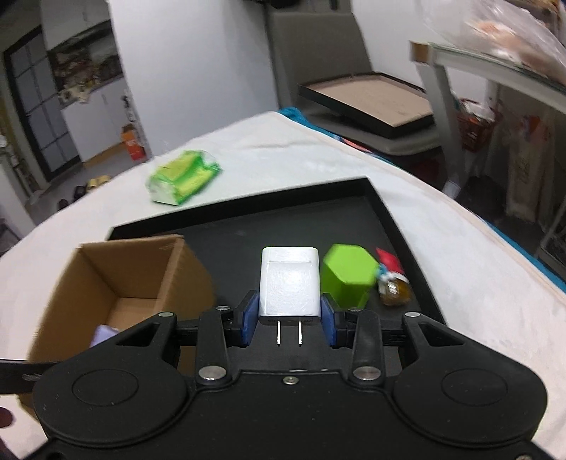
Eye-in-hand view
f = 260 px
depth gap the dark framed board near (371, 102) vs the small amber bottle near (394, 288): 454 millimeters
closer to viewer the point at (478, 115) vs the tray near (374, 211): The tray near (374, 211)
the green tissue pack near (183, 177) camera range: 489 millimeters
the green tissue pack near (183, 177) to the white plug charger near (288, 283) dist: 439 millimeters
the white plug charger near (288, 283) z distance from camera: 130 millimeters
